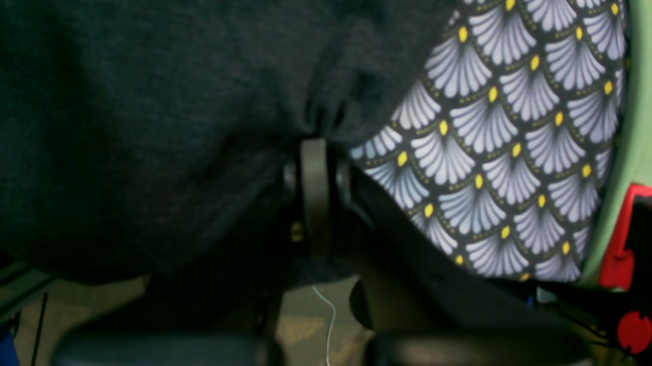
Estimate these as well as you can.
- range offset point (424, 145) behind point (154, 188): 0.027 metres
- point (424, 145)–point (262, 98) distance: 0.072 metres
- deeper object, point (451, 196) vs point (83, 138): point (451, 196)
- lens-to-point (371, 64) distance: 0.103 metres
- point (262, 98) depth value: 0.098 metres
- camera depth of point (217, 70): 0.096 metres
